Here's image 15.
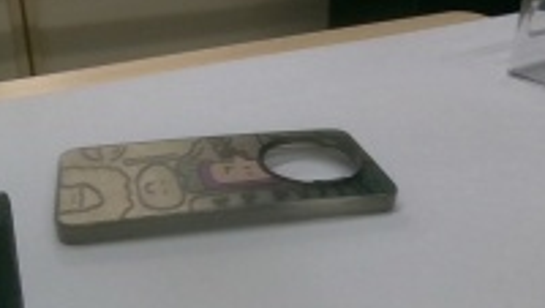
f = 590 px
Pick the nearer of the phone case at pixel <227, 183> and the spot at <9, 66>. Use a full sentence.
Between the phone case at pixel <227, 183> and the spot at <9, 66>, the one closer to the camera is the phone case at pixel <227, 183>.
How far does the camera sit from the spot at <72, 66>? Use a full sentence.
From the look of it, the spot at <72, 66> is 158.4cm from the camera.
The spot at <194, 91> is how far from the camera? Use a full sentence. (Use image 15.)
The camera sees the spot at <194, 91> at a depth of 43.2cm.
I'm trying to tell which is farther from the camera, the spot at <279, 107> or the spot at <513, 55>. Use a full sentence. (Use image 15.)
Of the two, the spot at <279, 107> and the spot at <513, 55>, the farther is the spot at <513, 55>.
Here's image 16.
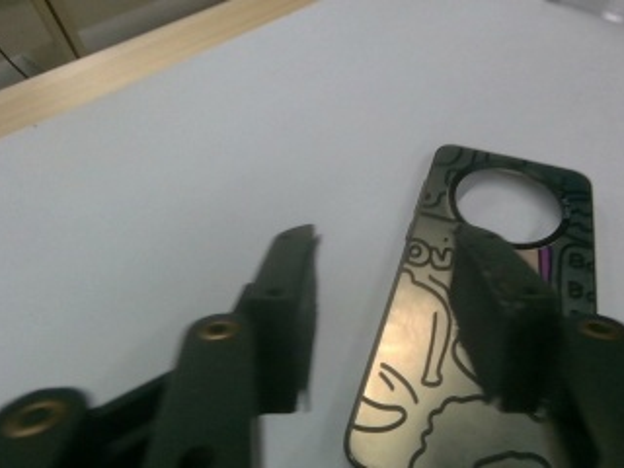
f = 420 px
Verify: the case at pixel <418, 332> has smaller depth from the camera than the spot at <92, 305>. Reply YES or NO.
YES
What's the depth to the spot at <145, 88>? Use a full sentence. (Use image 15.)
The range from the camera to the spot at <145, 88> is 43.4cm.
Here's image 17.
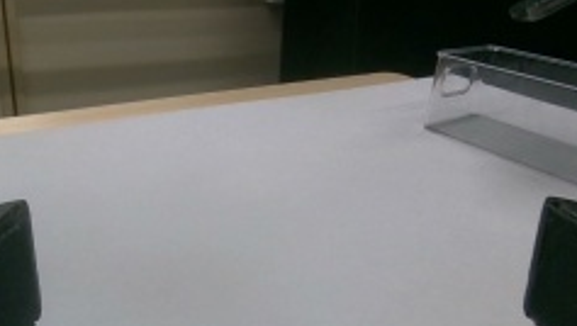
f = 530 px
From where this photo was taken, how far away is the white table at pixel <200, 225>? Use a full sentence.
Looking through the camera, the white table at pixel <200, 225> is about 31.7cm away.
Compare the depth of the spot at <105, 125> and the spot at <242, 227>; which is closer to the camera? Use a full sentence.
In this photo, of the spot at <105, 125> and the spot at <242, 227>, the one closer to the camera is the spot at <242, 227>.
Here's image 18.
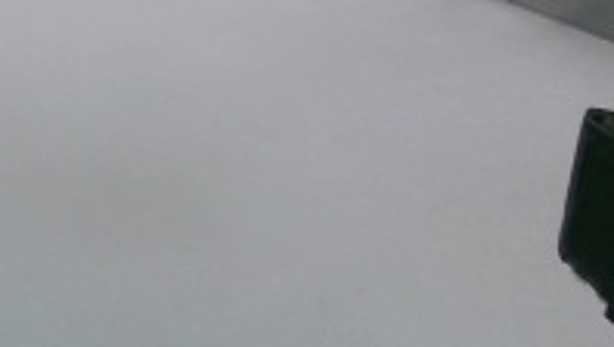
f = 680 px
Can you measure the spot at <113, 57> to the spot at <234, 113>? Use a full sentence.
A string stretched from the spot at <113, 57> to the spot at <234, 113> would measure 7.9cm.
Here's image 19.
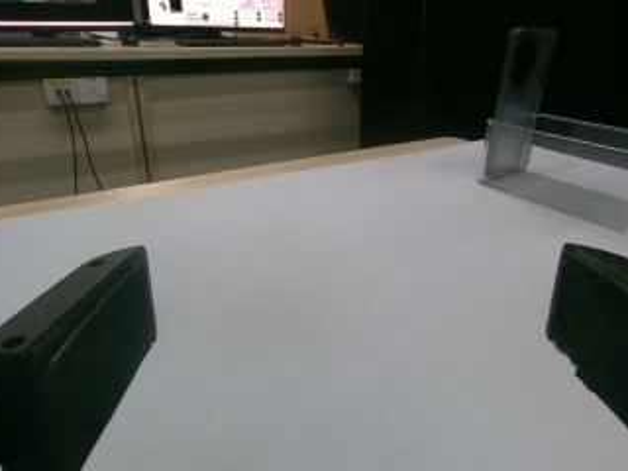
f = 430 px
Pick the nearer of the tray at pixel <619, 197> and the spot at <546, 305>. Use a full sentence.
Looking at the tray at pixel <619, 197> and the spot at <546, 305>, the camera sits closer to the spot at <546, 305>.
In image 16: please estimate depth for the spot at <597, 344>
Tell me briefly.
From the lens, the spot at <597, 344> is about 6.3cm away.
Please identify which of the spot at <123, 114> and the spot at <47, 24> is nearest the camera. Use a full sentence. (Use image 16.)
Of the spot at <123, 114> and the spot at <47, 24>, the one in front from the camera's view is the spot at <123, 114>.
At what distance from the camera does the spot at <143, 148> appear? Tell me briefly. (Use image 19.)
The depth at the spot at <143, 148> is 149.3cm.
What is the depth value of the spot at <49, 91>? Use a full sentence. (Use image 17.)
The distance between the lens and the spot at <49, 91> is 152.1cm.
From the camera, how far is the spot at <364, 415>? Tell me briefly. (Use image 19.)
The depth of the spot at <364, 415> is 20.1cm.
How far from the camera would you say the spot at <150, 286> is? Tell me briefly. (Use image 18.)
The spot at <150, 286> appears at a camera distance of 21.3cm.
